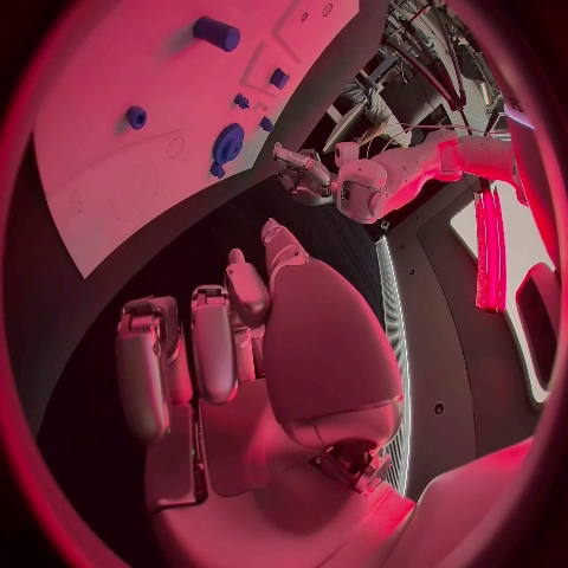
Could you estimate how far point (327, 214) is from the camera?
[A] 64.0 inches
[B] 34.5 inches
A
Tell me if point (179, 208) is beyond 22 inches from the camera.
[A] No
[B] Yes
A
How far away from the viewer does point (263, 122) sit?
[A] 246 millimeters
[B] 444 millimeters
A
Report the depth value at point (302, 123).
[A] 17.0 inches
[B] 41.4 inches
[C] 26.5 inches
A
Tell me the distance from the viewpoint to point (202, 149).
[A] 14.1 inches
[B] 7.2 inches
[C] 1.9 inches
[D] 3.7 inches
B
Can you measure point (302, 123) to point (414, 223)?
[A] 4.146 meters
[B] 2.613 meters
B
